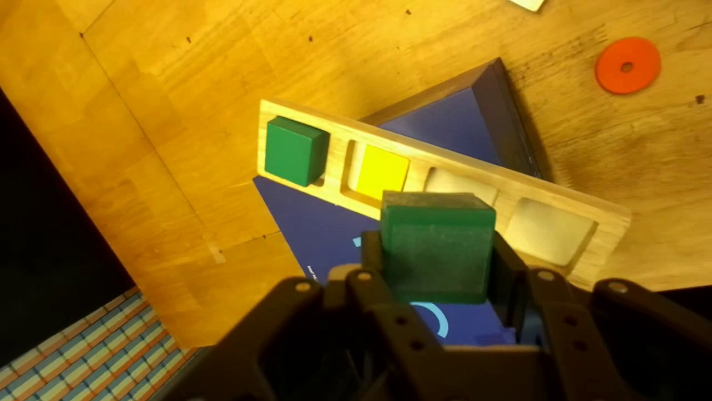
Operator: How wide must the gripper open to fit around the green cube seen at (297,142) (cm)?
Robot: about 4 centimeters
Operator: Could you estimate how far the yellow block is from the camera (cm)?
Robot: about 24 centimeters
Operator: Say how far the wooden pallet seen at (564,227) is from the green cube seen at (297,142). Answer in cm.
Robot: about 16 centimeters
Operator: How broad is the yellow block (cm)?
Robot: about 3 centimeters
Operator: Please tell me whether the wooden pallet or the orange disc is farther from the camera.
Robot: the orange disc
